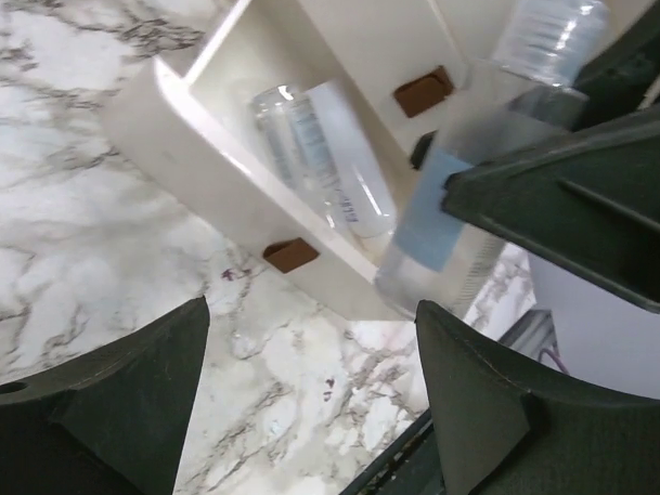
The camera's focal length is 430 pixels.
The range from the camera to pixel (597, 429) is 0.049 m.
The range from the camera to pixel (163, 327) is 0.113 m.
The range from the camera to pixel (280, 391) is 0.326 m.
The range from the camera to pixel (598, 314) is 0.717 m.
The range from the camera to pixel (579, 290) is 0.728 m.
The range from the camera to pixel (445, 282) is 0.154 m.
